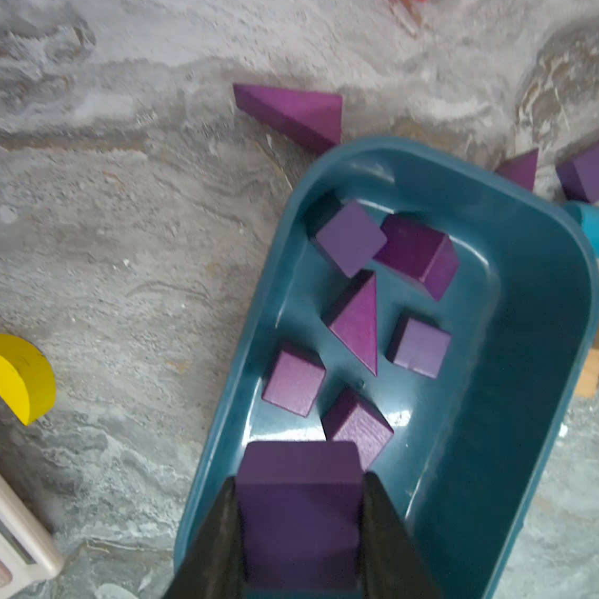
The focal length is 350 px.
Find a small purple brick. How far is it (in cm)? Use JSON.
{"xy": [351, 238], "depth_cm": 19.1}
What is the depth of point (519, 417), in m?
0.195
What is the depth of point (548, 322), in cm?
19.3
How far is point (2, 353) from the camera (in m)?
0.189
